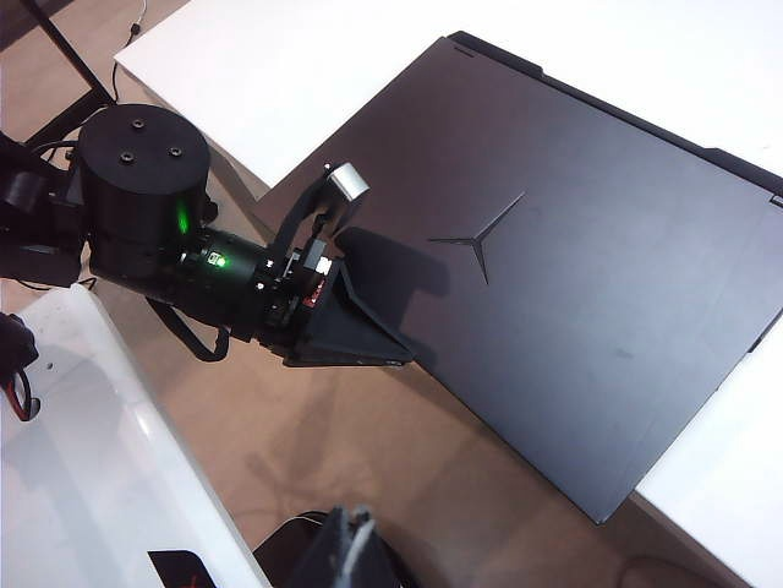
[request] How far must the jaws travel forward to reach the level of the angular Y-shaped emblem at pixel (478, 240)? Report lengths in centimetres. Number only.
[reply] 30.5
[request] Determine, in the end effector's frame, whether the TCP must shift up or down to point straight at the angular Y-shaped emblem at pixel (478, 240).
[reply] down
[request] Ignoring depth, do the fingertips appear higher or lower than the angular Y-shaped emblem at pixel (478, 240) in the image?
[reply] lower
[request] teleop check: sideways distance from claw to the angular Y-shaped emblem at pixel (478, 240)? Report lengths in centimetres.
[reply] 6.1 to the right
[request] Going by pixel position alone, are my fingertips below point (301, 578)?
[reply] no
